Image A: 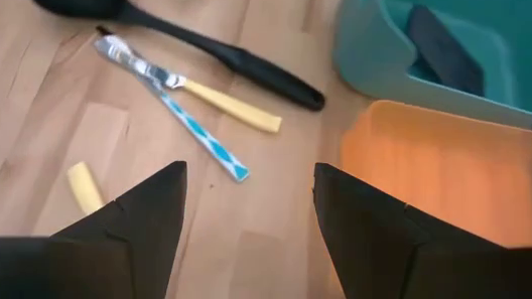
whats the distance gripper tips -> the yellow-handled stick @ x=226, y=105 0.237 m
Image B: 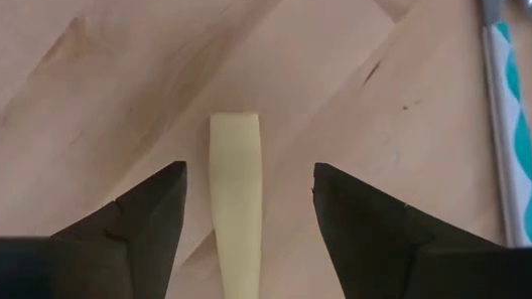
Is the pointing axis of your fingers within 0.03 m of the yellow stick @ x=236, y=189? Yep
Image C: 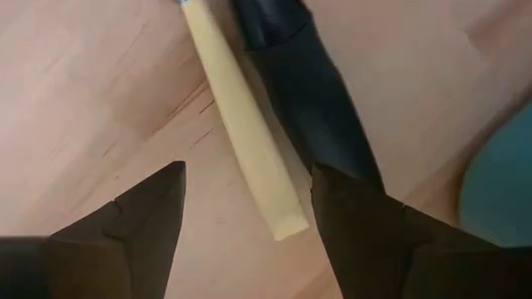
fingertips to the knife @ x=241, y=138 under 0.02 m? Nope
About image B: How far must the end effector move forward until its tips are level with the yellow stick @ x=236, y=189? 0.017 m
